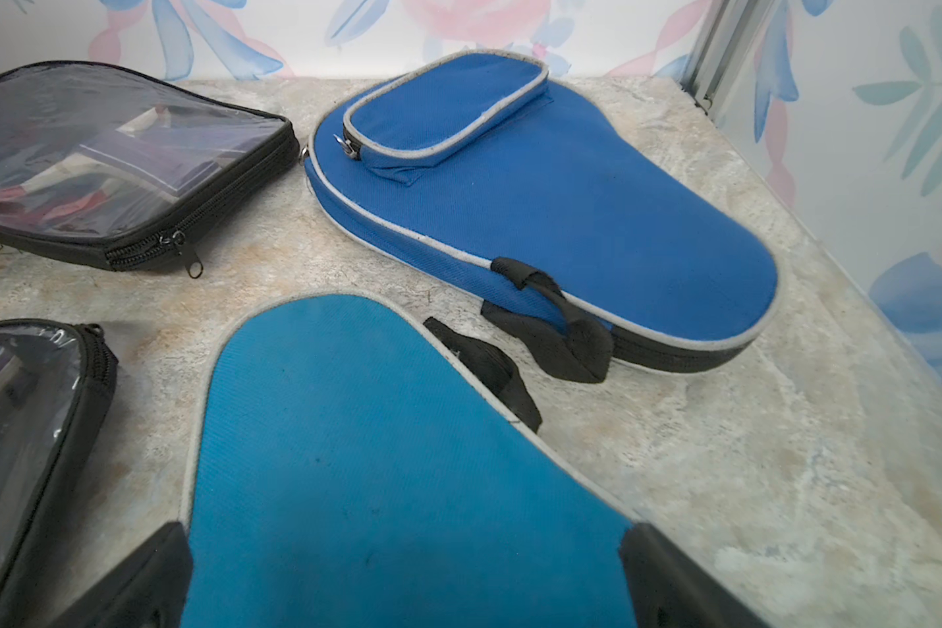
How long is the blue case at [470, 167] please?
10.6 inches
